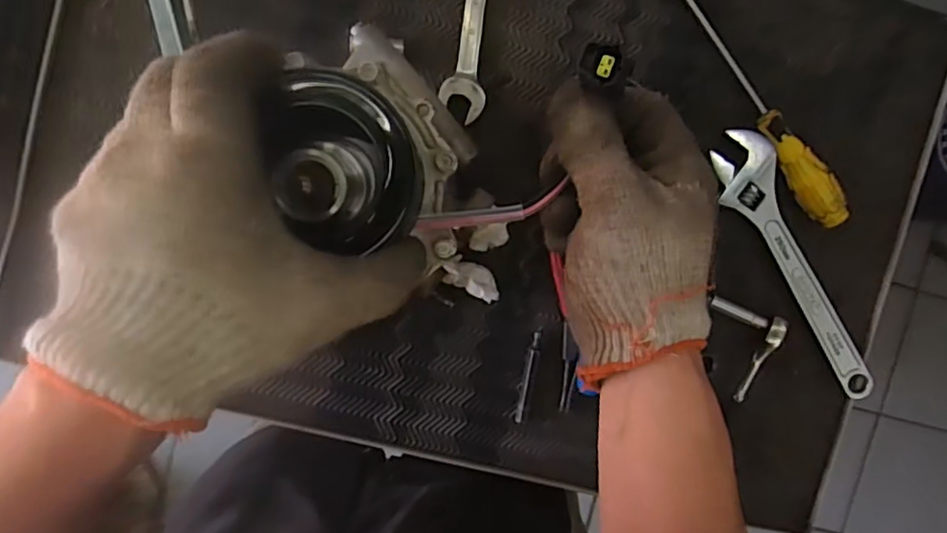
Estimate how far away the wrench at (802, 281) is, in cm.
50.4
